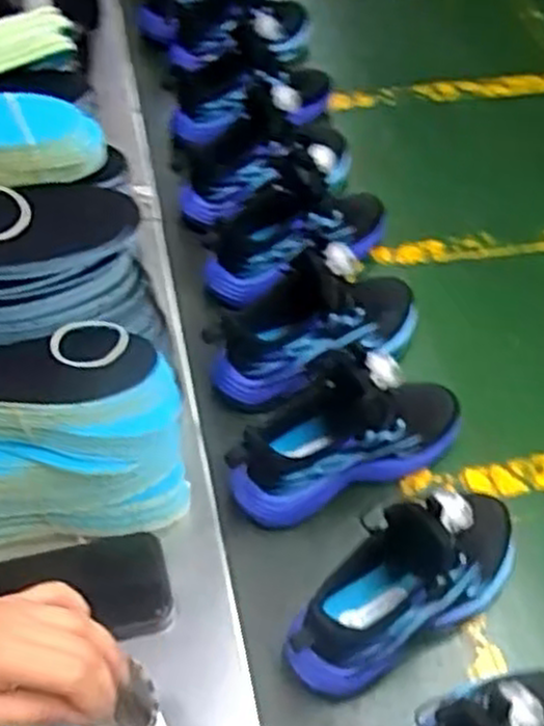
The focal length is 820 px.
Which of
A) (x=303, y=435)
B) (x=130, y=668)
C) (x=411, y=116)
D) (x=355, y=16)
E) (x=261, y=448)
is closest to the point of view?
(x=130, y=668)

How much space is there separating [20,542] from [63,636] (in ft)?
0.783

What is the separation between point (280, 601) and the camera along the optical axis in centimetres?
66.1

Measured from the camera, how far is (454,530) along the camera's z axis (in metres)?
0.541

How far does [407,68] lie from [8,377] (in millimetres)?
932

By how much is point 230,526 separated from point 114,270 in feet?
0.791

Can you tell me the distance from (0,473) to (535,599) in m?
0.417

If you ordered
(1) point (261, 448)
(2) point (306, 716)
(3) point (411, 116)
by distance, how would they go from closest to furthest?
1. (2) point (306, 716)
2. (1) point (261, 448)
3. (3) point (411, 116)

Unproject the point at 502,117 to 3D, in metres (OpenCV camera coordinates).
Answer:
(0.296, -0.310, 1.081)

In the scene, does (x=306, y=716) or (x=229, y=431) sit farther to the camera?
(x=229, y=431)

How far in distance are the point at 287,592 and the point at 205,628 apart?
0.103 metres

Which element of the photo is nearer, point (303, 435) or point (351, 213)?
point (303, 435)

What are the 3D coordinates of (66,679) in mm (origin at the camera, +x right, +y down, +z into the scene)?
(-100, 154, 386)

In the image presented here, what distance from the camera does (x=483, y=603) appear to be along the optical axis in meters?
0.600

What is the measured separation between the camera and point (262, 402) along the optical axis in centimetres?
73.1

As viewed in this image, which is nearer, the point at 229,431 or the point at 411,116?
the point at 229,431

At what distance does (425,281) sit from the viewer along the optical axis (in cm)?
85.5

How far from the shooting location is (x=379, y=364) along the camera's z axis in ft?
2.056

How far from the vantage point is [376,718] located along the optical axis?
1.843 feet

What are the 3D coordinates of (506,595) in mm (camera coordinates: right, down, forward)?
(185, 184, 628)

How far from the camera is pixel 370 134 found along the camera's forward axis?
1.093 m

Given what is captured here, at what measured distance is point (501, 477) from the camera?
698 mm

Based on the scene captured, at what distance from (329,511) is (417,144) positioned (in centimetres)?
59.2
